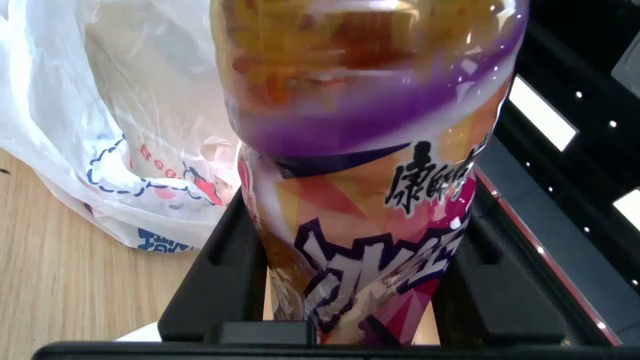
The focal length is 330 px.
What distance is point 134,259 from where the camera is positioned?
21.5 cm

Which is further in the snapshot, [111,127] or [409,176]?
[111,127]

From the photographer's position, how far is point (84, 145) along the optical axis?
19.0cm

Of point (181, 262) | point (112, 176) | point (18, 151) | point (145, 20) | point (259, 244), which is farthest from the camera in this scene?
point (145, 20)

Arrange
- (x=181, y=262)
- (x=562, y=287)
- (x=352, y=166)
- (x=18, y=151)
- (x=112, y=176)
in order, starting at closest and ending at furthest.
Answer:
(x=352, y=166) → (x=18, y=151) → (x=112, y=176) → (x=181, y=262) → (x=562, y=287)

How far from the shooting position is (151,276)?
0.724 ft

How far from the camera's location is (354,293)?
0.255 ft

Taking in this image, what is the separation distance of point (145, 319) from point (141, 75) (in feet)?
0.873

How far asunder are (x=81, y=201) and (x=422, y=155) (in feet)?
0.655

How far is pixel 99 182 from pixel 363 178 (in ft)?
0.586

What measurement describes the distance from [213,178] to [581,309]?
2.241 meters

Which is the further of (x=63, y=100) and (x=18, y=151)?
(x=63, y=100)

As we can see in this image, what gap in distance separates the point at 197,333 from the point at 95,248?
172mm

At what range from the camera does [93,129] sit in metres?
0.201

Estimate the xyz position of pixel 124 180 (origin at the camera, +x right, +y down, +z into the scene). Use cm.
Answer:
(-11.2, 0.0, 18.8)

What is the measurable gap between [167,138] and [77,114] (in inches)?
5.91

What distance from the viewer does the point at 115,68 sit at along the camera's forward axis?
32.0cm

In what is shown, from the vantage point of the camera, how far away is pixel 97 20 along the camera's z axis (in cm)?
30.0

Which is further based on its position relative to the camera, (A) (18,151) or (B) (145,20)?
(B) (145,20)

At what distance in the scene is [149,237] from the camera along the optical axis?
22.1 cm

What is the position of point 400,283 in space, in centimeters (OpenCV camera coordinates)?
(2.0, 2.5, 7.8)

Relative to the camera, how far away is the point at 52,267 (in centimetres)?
16.6

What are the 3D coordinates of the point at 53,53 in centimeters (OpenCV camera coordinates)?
(-15.8, -7.6, 19.3)
